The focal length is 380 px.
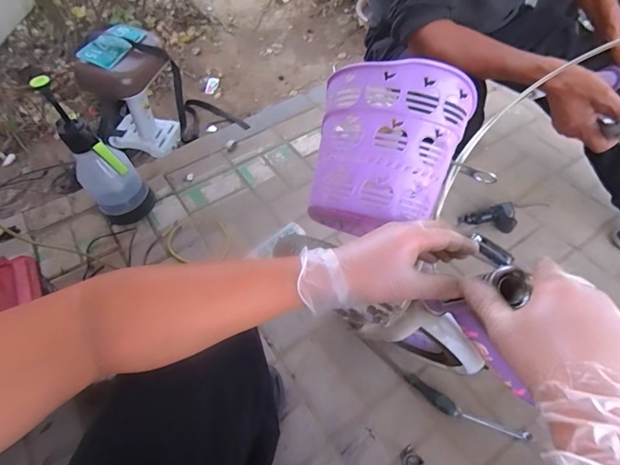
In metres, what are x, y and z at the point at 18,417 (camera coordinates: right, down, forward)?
(-0.204, 0.130, 0.268)

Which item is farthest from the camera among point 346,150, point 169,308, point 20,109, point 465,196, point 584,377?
point 20,109

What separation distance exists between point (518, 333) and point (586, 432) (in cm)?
6.9

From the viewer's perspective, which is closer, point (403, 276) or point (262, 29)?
point (403, 276)

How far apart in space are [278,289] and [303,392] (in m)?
0.548

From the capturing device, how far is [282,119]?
133.3cm

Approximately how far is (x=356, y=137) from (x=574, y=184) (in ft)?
3.334

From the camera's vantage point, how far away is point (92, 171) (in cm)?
96.3

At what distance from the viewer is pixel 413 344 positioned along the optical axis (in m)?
0.743

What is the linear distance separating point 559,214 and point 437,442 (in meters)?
0.714

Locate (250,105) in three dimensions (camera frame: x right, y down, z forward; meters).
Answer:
(-0.220, -0.469, 1.414)

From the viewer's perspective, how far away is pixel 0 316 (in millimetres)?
295

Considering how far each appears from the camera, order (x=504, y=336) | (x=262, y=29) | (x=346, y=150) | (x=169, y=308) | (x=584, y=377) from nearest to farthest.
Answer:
(x=584, y=377)
(x=504, y=336)
(x=169, y=308)
(x=346, y=150)
(x=262, y=29)

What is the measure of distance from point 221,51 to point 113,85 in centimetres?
71.2

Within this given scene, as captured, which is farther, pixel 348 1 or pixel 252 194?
pixel 348 1

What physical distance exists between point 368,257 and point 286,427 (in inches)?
22.34

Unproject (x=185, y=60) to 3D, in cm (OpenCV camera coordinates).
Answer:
(-51.3, -71.2, 157.8)

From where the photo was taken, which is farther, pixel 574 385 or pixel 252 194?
pixel 252 194

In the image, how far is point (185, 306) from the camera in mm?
331

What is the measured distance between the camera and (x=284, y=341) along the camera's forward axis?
867mm

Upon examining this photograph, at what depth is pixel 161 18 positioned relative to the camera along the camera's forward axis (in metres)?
1.669

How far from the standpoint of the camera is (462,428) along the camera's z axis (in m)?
0.747

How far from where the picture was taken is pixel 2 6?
41.14 inches
